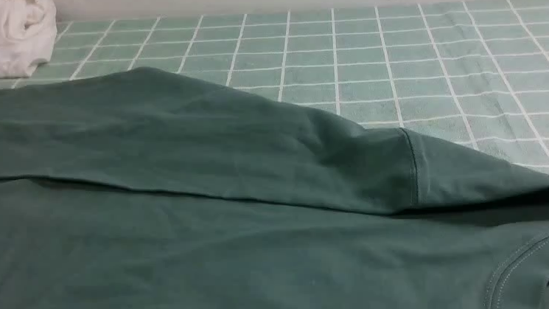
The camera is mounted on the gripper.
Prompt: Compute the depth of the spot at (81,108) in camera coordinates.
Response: 57.7cm

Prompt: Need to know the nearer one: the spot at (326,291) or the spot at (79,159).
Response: the spot at (326,291)

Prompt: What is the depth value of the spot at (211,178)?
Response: 46.8cm

